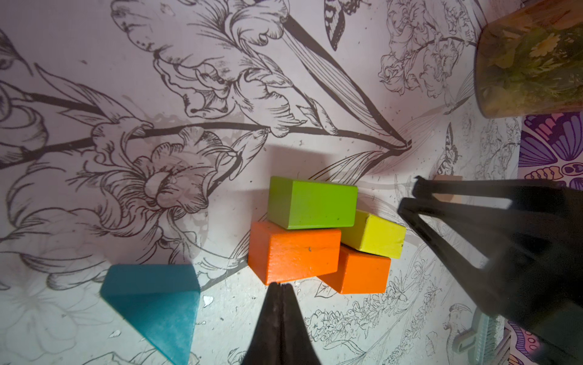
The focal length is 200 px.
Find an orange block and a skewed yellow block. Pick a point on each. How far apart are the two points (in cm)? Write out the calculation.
Orange block: at (294, 253), depth ≈ 13.0 cm
Skewed yellow block: at (374, 235), depth ≈ 17.0 cm
Offset in the image plane ≈ 6.9 cm
Depth offset = 17.0 − 13.0 = 4.0 cm
Straight-line distance = √(offset in the image plane² + depth offset²) = √(6.9² + 4.0²) = 8.0 cm
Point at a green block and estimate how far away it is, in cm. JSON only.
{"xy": [312, 202], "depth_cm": 13.5}
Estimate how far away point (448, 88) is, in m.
0.281
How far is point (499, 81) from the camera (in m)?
0.304
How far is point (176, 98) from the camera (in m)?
0.118
